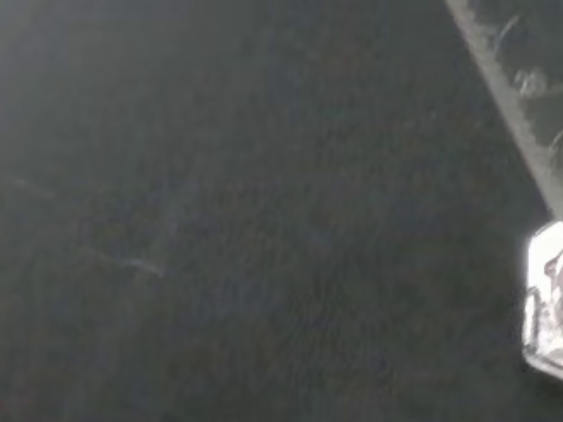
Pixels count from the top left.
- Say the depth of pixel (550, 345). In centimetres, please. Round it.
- 23 cm
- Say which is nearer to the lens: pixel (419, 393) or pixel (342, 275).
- pixel (419, 393)
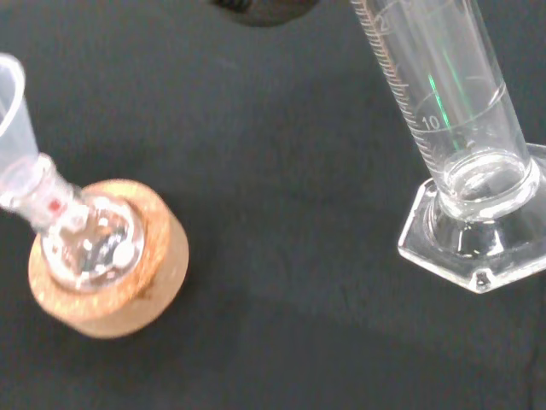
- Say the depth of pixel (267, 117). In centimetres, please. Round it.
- 34 cm
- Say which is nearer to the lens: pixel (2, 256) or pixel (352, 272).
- pixel (352, 272)
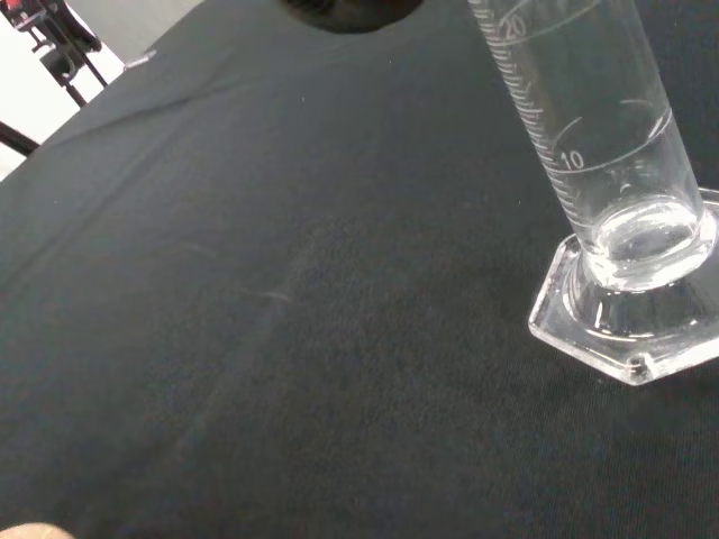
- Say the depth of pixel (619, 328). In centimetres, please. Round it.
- 19 cm
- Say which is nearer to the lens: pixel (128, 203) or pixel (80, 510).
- pixel (80, 510)
